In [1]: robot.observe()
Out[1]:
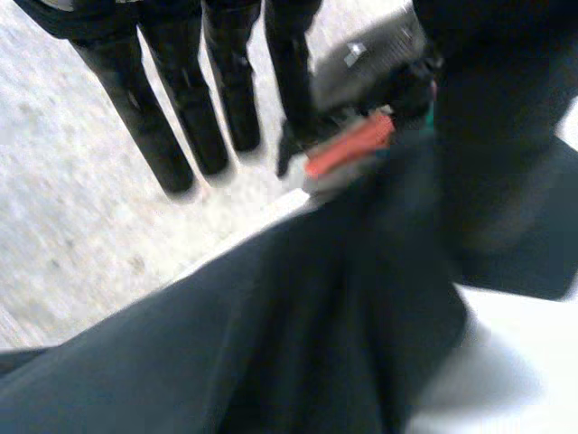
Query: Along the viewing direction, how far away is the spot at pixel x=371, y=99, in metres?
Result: Approximately 0.259 meters
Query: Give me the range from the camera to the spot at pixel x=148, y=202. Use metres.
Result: Approximately 0.723 meters
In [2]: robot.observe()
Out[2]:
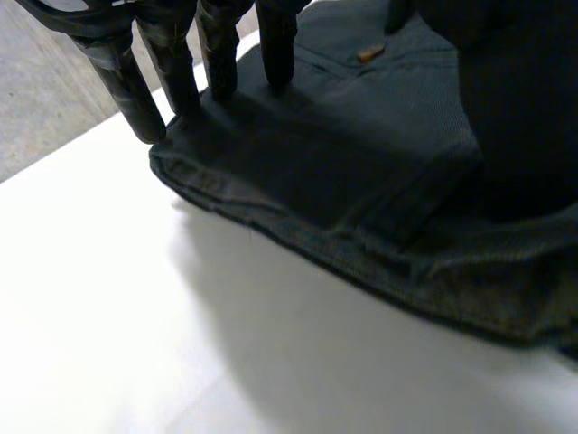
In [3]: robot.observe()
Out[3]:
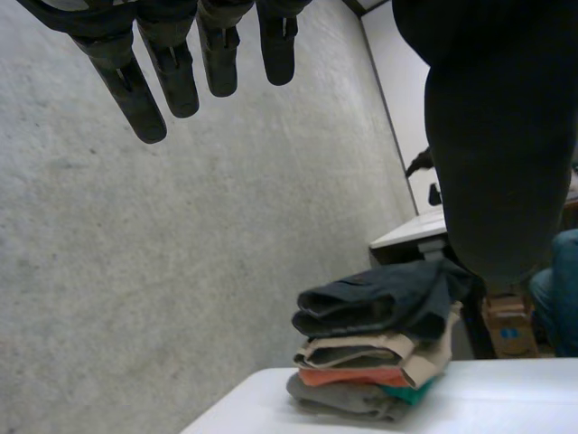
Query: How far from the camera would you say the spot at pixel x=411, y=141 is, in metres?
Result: Approximately 2.527 meters
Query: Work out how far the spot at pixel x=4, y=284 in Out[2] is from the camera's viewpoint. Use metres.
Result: Approximately 0.232 meters
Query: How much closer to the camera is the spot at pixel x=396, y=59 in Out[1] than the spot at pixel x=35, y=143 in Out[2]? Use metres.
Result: 0.269 meters
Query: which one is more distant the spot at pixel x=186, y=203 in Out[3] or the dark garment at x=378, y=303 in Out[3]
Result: The spot at pixel x=186, y=203 in Out[3]
